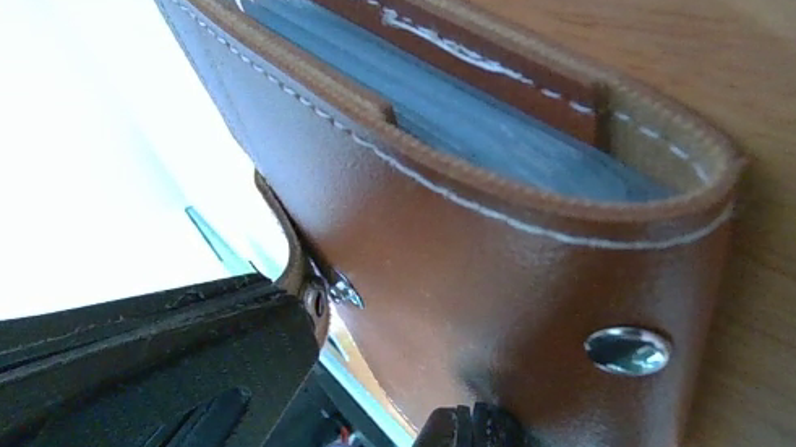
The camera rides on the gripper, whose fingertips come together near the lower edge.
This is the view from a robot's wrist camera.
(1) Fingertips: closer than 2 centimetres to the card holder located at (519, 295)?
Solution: Nope.
